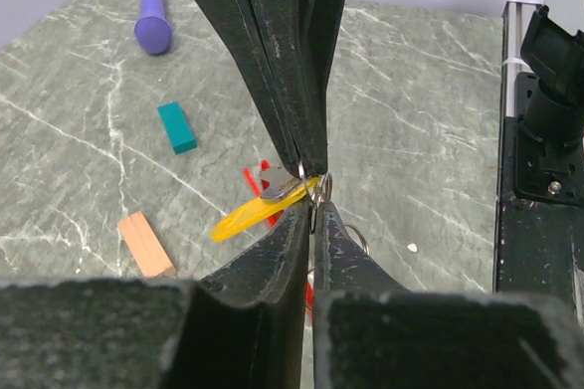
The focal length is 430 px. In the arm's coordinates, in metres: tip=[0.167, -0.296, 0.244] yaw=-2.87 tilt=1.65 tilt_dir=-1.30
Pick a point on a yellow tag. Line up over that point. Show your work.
Yellow tag: pixel (255, 214)
Where the gripper would land: (314, 208)
Gap right in the picture ≈ -0.020 m
Gap up in the picture ≈ -0.004 m
Picture right, in the arm's axes = (cos(yaw), sin(yaw)) = (cos(-2.87), sin(-2.87)) = (-0.963, -0.268)
Picture up, in the arm's axes = (-sin(yaw), cos(yaw)) = (0.268, -0.963)
Move = gap right * picture right + gap up * picture up = -0.020 * (-0.963, -0.268) + (-0.004) * (0.268, -0.963) = (0.018, 0.009) m
Target = tip + move = (0.167, -0.296) + (0.018, 0.009) = (0.185, -0.287) m
Distance to move = sqrt(0.018^2 + 0.009^2) = 0.02012 m
Already lined up (within 0.02 m)? 0.02012 >= 0.02, so no
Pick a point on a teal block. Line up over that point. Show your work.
Teal block: pixel (175, 127)
Where the gripper would land: (314, 208)
Gap right in the picture ≈ -0.183 m
Gap up in the picture ≈ 0.272 m
Picture right, in the arm's axes = (cos(yaw), sin(yaw)) = (cos(-2.87), sin(-2.87)) = (-0.963, -0.268)
Picture up, in the arm's axes = (-sin(yaw), cos(yaw)) = (0.268, -0.963)
Move = gap right * picture right + gap up * picture up = -0.183 * (-0.963, -0.268) + 0.272 * (0.268, -0.963) = (0.249, -0.213) m
Target = tip + move = (0.167, -0.296) + (0.249, -0.213) = (0.416, -0.509) m
Distance to move = sqrt(0.249^2 + (-0.213)^2) = 0.328 m
Already lined up (within 0.02 m)? 0.328 >= 0.02, so no
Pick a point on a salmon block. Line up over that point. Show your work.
Salmon block: pixel (147, 244)
Where the gripper would land: (314, 208)
Gap right in the picture ≈ -0.171 m
Gap up in the picture ≈ 0.120 m (as if seen from straight overhead; perspective puts the point's pixel below the landing spot)
Picture right, in the arm's axes = (cos(yaw), sin(yaw)) = (cos(-2.87), sin(-2.87)) = (-0.963, -0.268)
Picture up, in the arm's axes = (-sin(yaw), cos(yaw)) = (0.268, -0.963)
Move = gap right * picture right + gap up * picture up = -0.171 * (-0.963, -0.268) + 0.120 * (0.268, -0.963) = (0.197, -0.070) m
Target = tip + move = (0.167, -0.296) + (0.197, -0.070) = (0.364, -0.366) m
Distance to move = sqrt(0.197^2 + (-0.070)^2) = 0.209 m
Already lined up (within 0.02 m)? 0.209 >= 0.02, so no
